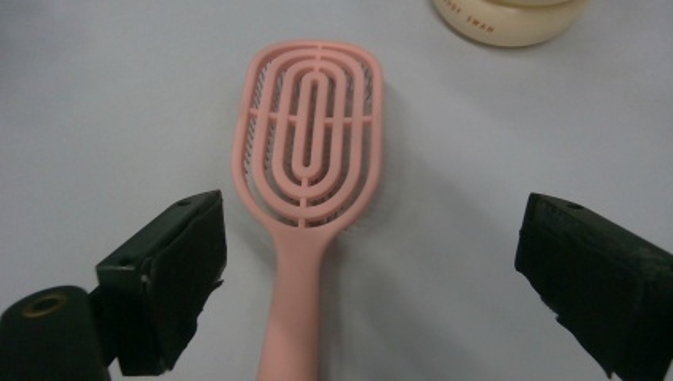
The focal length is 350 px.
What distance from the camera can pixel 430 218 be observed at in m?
0.191

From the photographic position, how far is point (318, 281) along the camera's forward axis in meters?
0.158

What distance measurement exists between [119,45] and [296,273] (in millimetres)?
204

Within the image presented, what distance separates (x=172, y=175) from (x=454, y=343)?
17.8cm

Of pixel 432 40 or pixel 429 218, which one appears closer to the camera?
pixel 429 218

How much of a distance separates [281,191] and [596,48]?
0.231 metres

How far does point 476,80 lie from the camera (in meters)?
0.222

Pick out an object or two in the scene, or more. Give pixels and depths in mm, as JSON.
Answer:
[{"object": "pink hairbrush", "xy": [307, 191], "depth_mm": 165}]

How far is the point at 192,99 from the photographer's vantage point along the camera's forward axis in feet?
0.718

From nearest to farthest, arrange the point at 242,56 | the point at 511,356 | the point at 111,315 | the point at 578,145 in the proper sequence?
the point at 111,315 → the point at 511,356 → the point at 578,145 → the point at 242,56

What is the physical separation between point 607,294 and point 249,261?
0.154m

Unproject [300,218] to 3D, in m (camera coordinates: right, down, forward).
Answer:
(-0.017, 0.014, 0.164)

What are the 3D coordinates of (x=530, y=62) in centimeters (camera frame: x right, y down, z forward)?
(12.9, -8.4, 22.7)

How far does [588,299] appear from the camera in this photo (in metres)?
0.069

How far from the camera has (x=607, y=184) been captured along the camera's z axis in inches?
7.74

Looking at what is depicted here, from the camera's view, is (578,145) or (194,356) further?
(578,145)

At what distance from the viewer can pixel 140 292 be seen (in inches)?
2.37

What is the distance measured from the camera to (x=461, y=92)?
219mm
